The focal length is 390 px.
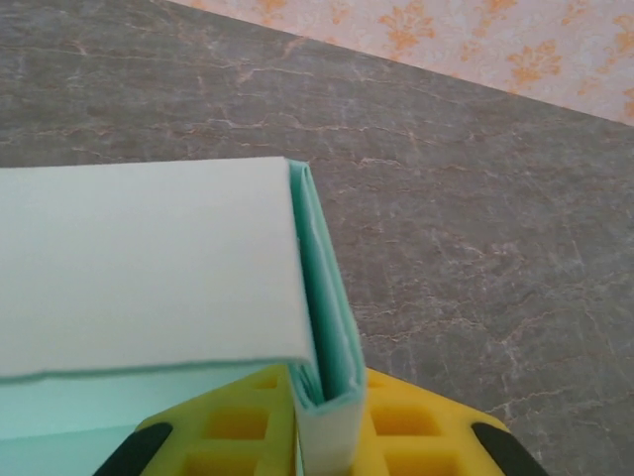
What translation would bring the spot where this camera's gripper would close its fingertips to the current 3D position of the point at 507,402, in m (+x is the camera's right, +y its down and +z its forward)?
(0.126, 0.078, 0.167)

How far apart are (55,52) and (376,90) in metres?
0.289

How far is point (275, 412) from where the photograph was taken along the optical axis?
2.68 inches

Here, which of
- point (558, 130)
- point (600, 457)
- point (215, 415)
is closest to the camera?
point (215, 415)

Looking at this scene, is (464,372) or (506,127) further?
(506,127)

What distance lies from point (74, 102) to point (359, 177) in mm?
236

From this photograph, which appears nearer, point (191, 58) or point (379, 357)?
point (379, 357)

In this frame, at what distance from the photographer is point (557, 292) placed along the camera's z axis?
31.5 centimetres

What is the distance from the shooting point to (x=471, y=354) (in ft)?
0.893

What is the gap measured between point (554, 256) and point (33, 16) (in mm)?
504

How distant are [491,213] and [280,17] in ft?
0.949

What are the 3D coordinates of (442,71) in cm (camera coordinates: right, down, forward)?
(13.6, -18.2, 43.1)

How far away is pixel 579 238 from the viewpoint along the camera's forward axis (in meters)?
0.349

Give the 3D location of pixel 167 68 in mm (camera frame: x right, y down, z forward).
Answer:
(-137, -148, 344)

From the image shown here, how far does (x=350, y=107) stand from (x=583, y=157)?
0.850 ft

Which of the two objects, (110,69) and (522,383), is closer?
(522,383)

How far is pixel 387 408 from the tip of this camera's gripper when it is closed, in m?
0.025

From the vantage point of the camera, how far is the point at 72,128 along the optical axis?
0.960 feet

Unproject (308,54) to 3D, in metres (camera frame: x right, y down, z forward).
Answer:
(-0.013, -0.185, 0.395)

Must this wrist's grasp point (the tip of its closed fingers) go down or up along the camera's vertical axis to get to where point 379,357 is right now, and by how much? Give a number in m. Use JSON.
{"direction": "down", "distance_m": 0.046}

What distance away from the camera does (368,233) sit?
0.996 ft

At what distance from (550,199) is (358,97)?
0.209 m

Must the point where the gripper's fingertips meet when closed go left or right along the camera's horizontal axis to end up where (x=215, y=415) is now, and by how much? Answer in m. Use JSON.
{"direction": "left", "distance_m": 0.020}

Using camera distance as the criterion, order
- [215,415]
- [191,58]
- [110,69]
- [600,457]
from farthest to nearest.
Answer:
[191,58]
[110,69]
[600,457]
[215,415]

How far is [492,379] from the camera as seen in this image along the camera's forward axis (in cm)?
26.6

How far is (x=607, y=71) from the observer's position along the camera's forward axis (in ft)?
1.341

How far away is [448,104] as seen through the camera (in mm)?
403
